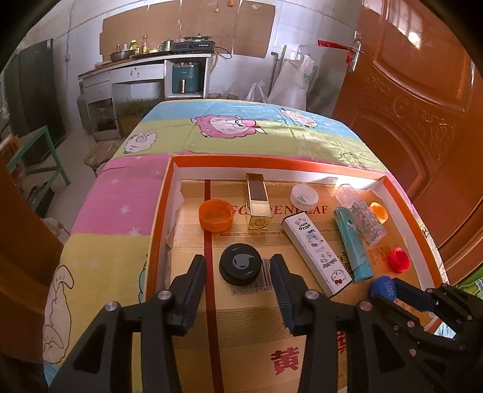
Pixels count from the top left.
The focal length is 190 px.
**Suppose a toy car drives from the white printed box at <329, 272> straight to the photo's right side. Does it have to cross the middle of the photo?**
no

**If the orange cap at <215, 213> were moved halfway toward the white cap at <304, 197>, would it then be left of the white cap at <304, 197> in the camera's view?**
yes

